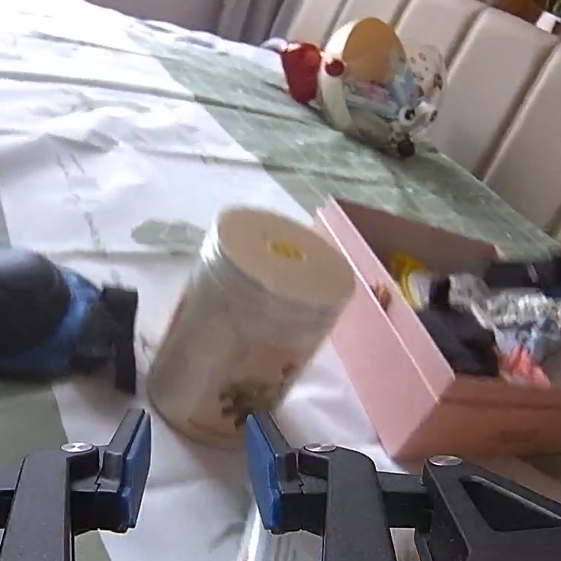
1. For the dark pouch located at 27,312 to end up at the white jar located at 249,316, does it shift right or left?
Right.
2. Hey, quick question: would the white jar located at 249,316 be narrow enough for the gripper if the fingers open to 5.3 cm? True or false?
False.
